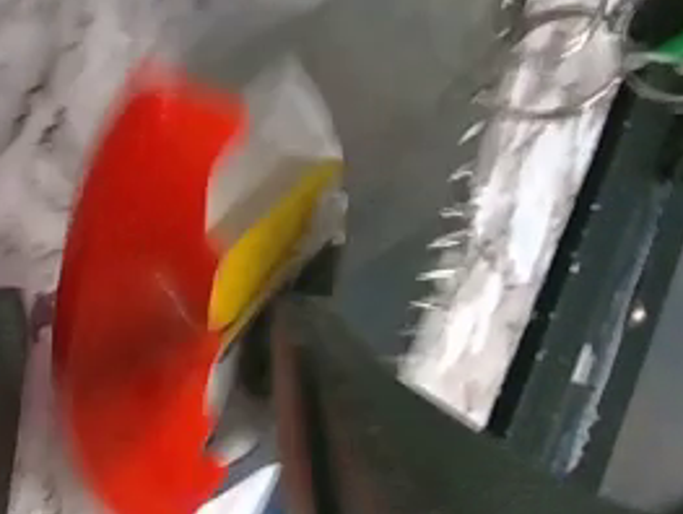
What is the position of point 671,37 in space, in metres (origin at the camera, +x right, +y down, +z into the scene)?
(0.052, -0.035, 0.170)

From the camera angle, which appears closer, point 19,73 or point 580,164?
point 19,73

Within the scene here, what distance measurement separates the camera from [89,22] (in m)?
0.161

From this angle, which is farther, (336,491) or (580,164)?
(580,164)

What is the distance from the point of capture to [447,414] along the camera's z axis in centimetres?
10.2

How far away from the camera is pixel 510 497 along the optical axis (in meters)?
0.081

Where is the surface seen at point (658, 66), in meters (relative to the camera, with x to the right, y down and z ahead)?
(0.051, -0.031, 0.173)

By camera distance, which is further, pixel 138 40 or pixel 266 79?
pixel 266 79

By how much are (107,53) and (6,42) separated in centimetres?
2.2

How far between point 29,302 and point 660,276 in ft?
1.255

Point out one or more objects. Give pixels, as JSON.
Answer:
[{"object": "yellow key tag", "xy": [281, 240]}]

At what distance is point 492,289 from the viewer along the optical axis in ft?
1.094

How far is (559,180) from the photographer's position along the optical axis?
14.31 inches

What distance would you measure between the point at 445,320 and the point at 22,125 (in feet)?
0.584

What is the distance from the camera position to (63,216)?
6.55 inches

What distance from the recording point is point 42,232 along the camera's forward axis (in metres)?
0.163

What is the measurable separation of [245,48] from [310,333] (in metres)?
0.084

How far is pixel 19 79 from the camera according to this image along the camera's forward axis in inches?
5.95
